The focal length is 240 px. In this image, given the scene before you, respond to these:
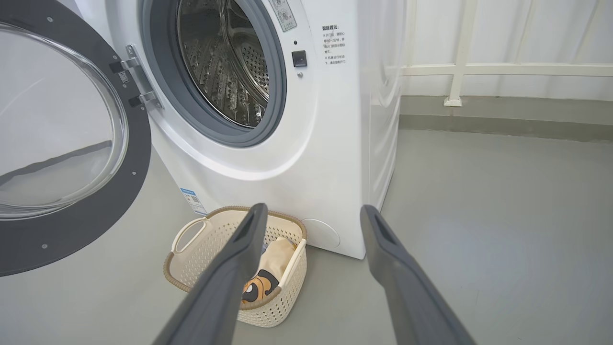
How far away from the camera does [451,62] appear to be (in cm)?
100.9

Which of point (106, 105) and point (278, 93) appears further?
point (106, 105)

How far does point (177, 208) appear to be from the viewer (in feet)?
2.85

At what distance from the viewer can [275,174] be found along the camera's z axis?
1.664 ft

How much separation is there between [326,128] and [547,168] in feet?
2.69

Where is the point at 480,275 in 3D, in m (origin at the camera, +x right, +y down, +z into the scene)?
(0.370, 0.220, 0.495)

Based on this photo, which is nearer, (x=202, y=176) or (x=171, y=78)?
(x=171, y=78)

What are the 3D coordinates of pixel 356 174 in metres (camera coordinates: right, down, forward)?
(0.086, 0.004, 0.411)

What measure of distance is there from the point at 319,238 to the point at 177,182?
0.46 metres

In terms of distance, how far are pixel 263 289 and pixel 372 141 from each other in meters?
0.34

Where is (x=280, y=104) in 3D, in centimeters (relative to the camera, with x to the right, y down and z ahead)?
(-4.5, -11.8, 41.5)

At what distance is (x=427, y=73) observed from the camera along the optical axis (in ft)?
3.44

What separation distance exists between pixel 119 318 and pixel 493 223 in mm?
946

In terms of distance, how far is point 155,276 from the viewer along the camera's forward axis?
627mm

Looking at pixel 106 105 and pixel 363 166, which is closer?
pixel 363 166

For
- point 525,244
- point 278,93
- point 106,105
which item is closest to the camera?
point 278,93

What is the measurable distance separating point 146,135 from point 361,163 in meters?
0.49

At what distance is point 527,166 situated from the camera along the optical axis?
29.96 inches

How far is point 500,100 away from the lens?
104.2 cm

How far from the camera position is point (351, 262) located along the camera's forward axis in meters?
0.57

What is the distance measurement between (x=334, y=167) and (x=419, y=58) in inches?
36.50

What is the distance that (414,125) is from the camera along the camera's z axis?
107.0cm

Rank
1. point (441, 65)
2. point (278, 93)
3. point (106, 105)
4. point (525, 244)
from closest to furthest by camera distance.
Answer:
point (278, 93)
point (106, 105)
point (525, 244)
point (441, 65)
